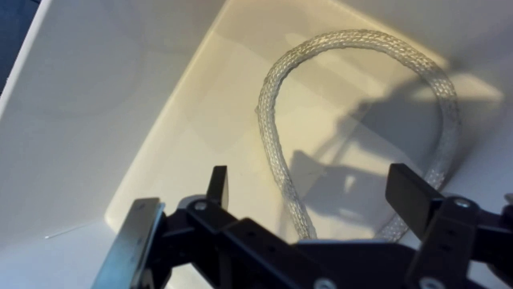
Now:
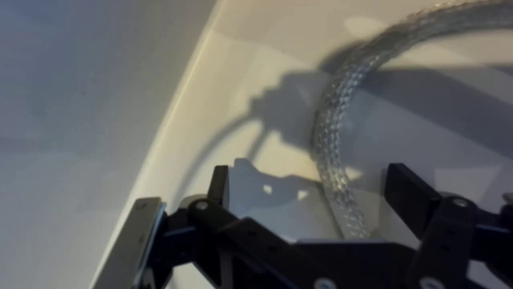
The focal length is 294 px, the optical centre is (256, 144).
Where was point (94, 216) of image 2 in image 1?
[132, 135]
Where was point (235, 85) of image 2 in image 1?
[222, 66]
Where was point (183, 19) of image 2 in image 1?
[194, 25]
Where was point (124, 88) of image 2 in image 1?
[157, 60]
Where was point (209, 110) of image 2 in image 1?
[205, 80]
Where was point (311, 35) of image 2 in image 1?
[267, 41]
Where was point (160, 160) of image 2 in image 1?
[174, 108]
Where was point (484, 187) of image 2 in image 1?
[347, 138]
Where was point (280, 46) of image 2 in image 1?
[249, 46]
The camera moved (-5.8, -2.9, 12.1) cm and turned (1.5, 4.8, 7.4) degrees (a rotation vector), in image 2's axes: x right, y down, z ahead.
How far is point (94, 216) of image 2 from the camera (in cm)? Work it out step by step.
In image 1: (132, 135)
Lens distortion: small
Without the rotation = (132, 135) rotated by (-1.5, -4.8, -7.4) degrees = (102, 161)
Disparity in y = 161 − 216 = -55 px
Pixels from centre = 161 − 144 = 17 px
Depth = (focal length × move down − pixels from centre × move ahead) ÷ disparity = (294 × (-2.9) − 17 × 12.1) ÷ (-55) = (-852.6 − 205.7) ÷ (-55) = -1058.3 ÷ (-55) = 19.2 cm
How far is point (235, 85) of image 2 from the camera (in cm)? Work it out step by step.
In image 1: (222, 66)
Lens distortion: small
Without the rotation = (222, 66) rotated by (-1.5, -4.8, -7.4) degrees = (188, 80)
Disparity in x = 188 − 235 = -47 px
Pixels from centre = 188 − 256 = -68 px
Depth = (focal length × move right − pixels from centre × move ahead) ÷ disparity = (294 × (-5.8) − (-68) × 12.1) ÷ (-47) = (-1705.2 − (-822.8)) ÷ (-47) = -882.4 ÷ (-47) = 18.8 cm
